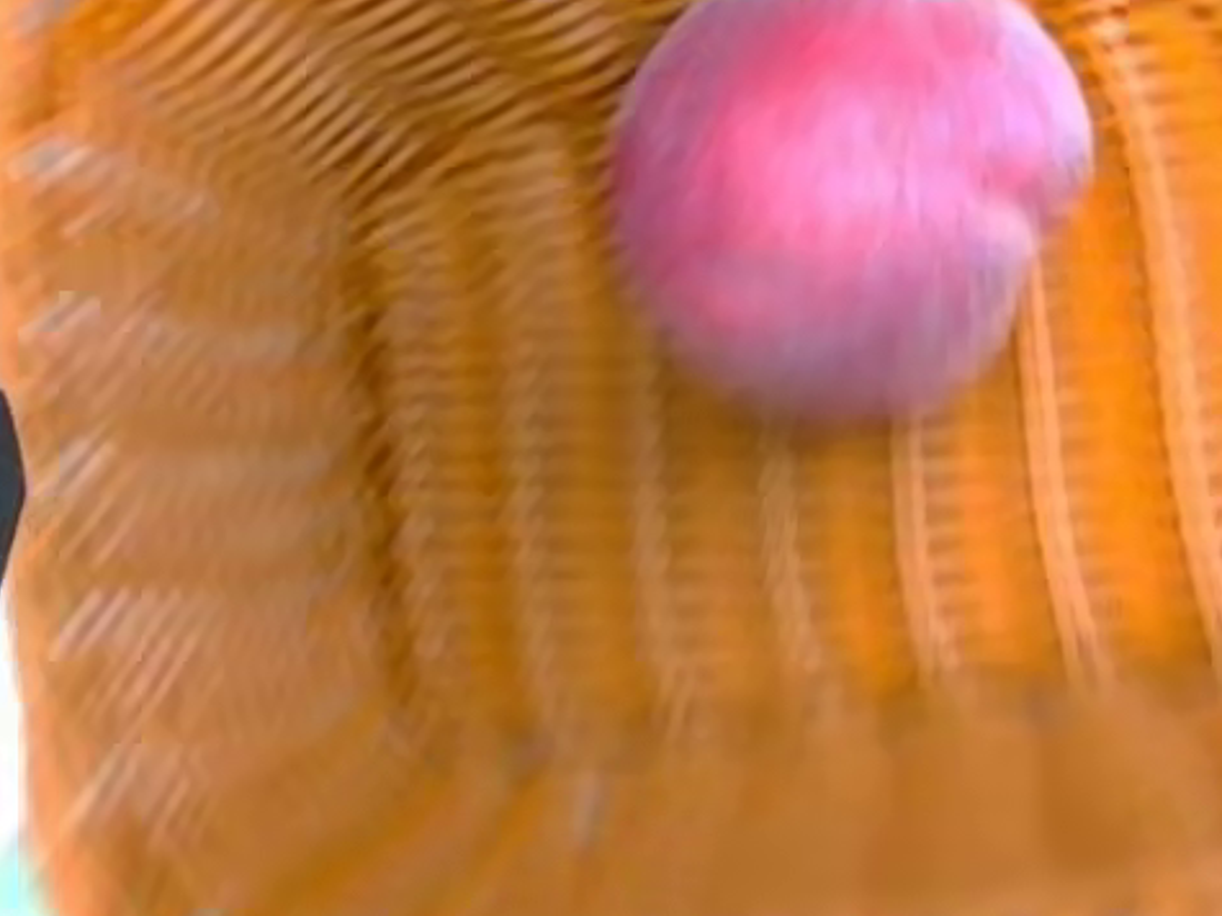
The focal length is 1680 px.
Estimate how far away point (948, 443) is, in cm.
29.7
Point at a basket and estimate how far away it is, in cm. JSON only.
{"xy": [268, 618], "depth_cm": 30.2}
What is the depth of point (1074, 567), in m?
0.288
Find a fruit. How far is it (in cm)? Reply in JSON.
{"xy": [850, 181], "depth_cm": 24.1}
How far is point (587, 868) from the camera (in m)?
0.262
